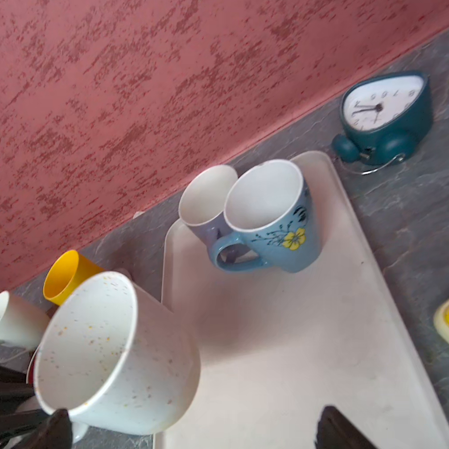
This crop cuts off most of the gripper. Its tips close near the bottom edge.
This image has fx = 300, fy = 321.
hand lateral shift for the blue mug @ [276, 228]: right by 8.0 cm
measured depth of the blue mug @ [276, 228]: 26.9 cm
